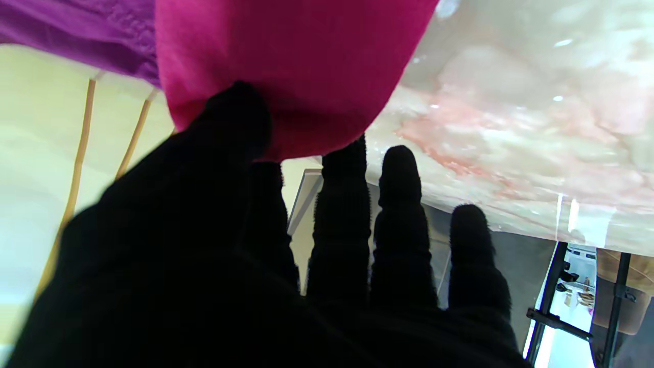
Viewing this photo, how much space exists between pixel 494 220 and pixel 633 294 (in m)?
0.78

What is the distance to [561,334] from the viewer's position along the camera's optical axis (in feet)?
1.87

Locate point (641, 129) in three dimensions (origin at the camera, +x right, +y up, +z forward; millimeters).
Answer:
(129, 21, 112)

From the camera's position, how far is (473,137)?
0.17 meters

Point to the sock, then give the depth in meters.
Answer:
[296, 62], 0.091 meters

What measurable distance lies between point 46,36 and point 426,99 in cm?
27.9

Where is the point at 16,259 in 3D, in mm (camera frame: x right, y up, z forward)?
(-492, -125, 428)

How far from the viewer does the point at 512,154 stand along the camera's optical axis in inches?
7.09

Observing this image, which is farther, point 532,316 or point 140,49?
point 532,316

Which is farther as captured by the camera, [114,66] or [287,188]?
[287,188]

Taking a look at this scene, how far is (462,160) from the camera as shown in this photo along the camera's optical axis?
22.4 cm

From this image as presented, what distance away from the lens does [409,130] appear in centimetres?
20.4

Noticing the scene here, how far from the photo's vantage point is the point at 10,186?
1.468ft

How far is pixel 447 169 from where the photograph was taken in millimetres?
264

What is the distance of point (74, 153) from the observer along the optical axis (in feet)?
1.57

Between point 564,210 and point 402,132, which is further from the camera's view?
point 564,210

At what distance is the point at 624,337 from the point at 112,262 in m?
1.24

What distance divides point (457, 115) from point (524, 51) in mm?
61
